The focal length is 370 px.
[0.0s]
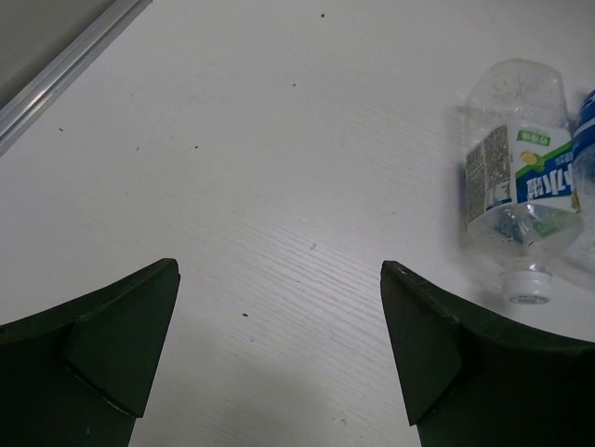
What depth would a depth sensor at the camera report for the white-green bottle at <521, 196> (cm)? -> 24.7 centimeters, roughly.
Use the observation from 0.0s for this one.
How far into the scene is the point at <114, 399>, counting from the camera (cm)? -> I'd say 9.9 centimeters.
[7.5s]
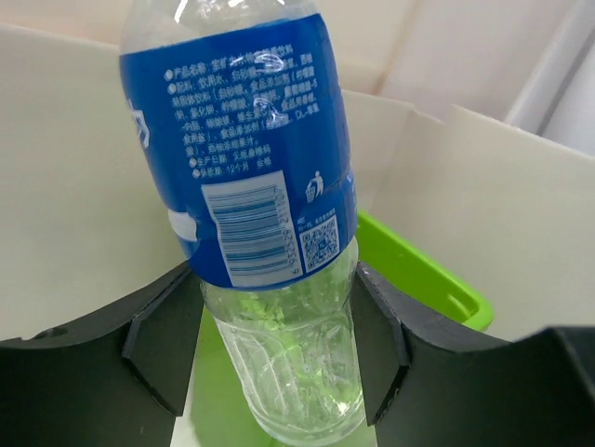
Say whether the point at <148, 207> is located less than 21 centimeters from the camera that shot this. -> Nope
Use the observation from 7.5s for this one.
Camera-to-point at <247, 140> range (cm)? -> The point at <247, 140> sits about 8.9 centimeters away.
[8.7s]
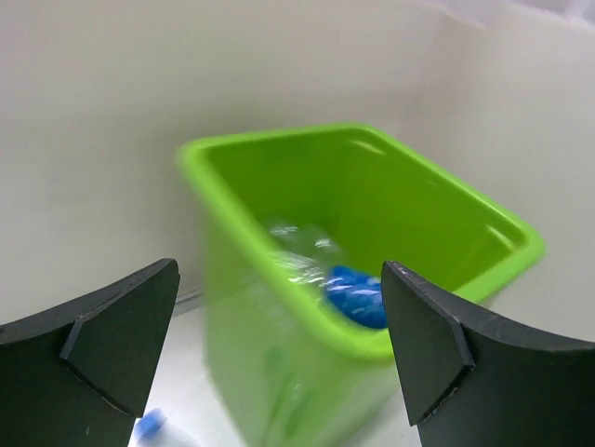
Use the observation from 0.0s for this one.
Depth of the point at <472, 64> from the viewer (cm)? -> Somewhere near 37.7 centimeters.
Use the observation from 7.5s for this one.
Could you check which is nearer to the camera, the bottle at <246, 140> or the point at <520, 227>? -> The bottle at <246, 140> is in front.
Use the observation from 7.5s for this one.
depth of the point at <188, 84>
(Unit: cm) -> The point at <188, 84> sits about 8.3 centimeters away.
